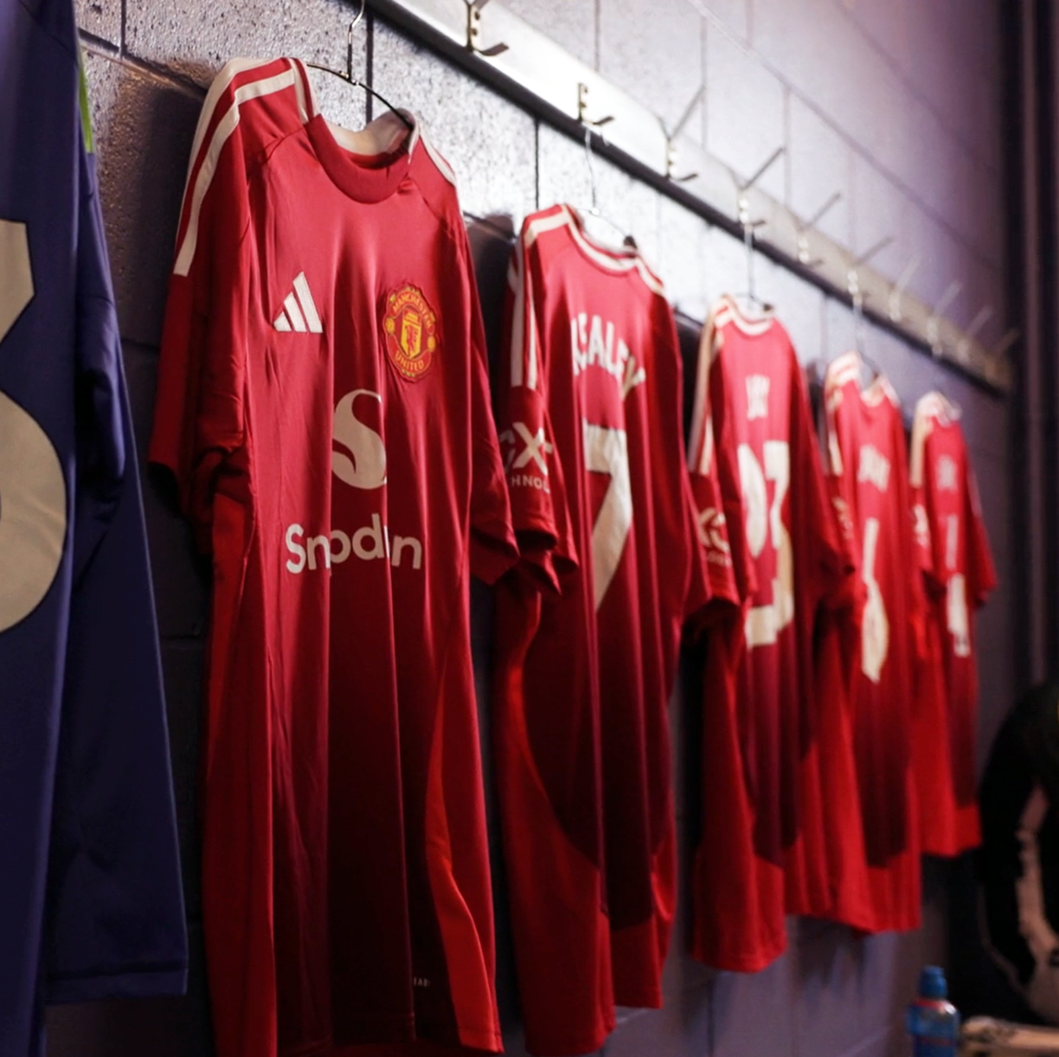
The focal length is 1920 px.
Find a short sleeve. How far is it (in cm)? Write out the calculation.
Position in the image: (216, 278)
Edge pixels: (199, 541), (250, 62)
Apparent size = √((250 − 199)² + (541 − 62)²) = 482 px
Actual size ≈ 35.6 cm
Distance from the camera = focal length × actual size / apparent size = 1920 × 35.6 / 482 = 141.8 cm
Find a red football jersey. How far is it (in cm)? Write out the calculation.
Position in the image: (774, 626)
Edge pixels: (764, 319), (769, 959)
Apparent size = √((769 − 764)² + (959 − 319)²) = 640 px
Actual size ≈ 68.7 cm
Distance from the camera = focal length × actual size / apparent size = 1920 × 68.7 / 640 = 206.1 cm
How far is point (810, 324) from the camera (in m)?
2.372
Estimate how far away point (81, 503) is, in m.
1.318
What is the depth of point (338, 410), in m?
1.513
